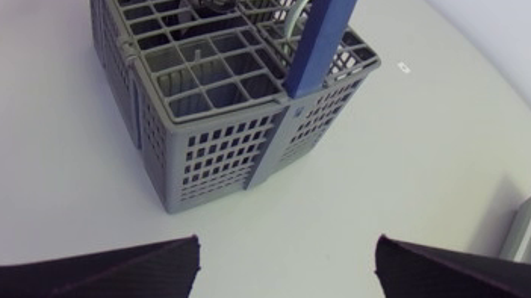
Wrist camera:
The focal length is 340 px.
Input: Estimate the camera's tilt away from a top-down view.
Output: 36 degrees
